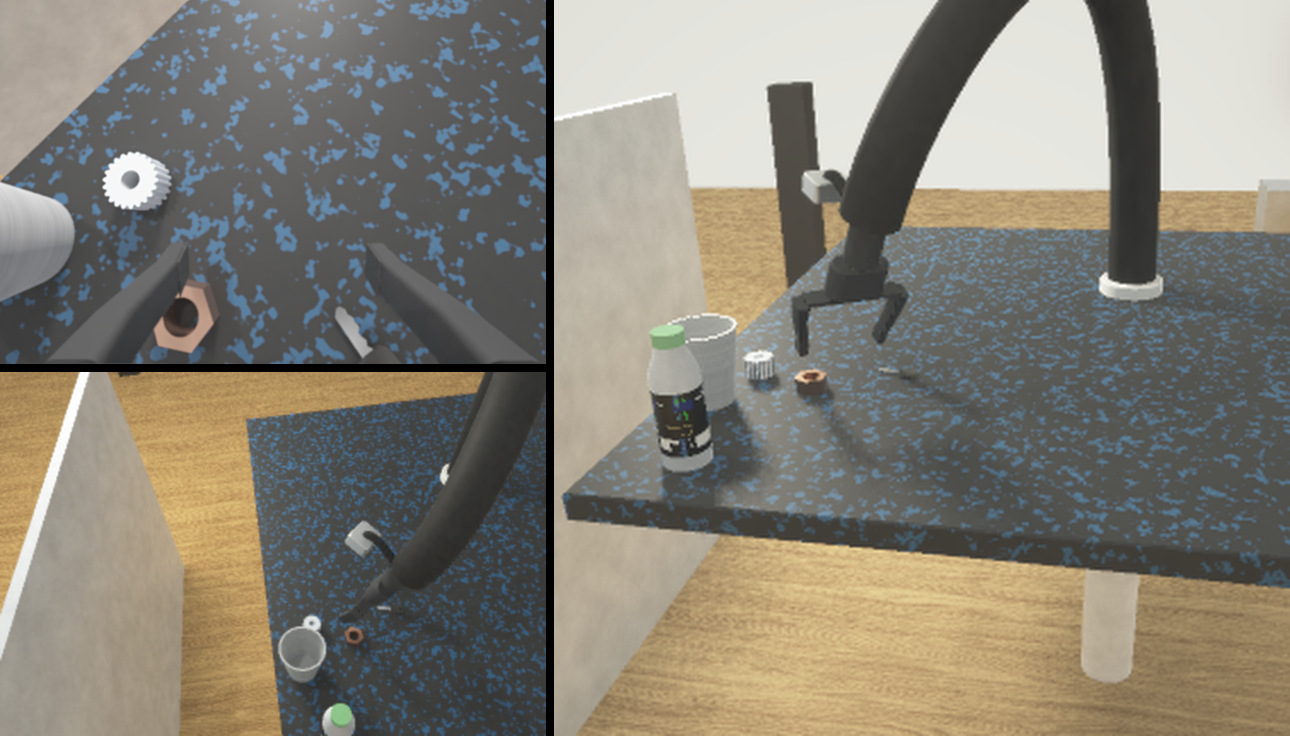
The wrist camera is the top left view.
Input: tool tip to the gear, in tool frame
[millimeters]
Output: Relative to the jaws and in their own frame, the gear is 91 mm left, 30 mm up and 42 mm forward.
Input: I want to know the distance between the gripper fingertips and the nut. [millimeters]
Output: Right now, the nut is 72 mm from the gripper tips.
